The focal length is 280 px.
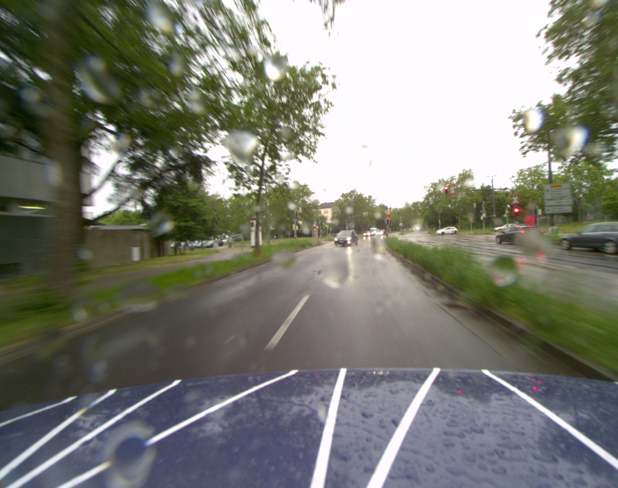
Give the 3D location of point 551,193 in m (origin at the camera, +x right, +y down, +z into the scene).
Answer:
(21.06, -4.36, 21.16)

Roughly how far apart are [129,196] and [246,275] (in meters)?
7.14

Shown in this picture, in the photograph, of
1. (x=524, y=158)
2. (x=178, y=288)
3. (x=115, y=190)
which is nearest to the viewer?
(x=178, y=288)

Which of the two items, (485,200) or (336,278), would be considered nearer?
(336,278)

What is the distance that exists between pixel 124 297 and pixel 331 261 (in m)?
9.38

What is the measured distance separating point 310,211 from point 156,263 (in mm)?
57118

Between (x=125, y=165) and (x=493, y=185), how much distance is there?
205ft

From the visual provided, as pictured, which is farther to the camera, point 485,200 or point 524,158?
point 485,200

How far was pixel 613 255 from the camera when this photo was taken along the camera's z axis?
10865 millimetres

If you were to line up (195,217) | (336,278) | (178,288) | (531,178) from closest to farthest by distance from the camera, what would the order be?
(178,288) < (336,278) < (195,217) < (531,178)

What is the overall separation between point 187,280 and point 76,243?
811cm

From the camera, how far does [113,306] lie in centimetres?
694

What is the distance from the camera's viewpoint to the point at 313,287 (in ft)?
27.6

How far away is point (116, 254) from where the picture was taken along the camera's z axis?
2047 cm

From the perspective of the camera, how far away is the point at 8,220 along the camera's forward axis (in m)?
14.7

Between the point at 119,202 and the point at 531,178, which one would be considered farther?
the point at 531,178

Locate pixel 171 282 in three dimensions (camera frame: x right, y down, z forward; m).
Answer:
(-4.34, 1.22, 9.64)

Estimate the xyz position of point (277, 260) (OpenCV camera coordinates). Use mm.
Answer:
(-1747, 1007, 17189)

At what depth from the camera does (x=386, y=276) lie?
32.8ft

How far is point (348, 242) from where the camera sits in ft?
95.9

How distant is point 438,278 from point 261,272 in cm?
786

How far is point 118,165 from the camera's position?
14.4 metres

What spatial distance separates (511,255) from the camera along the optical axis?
566 inches
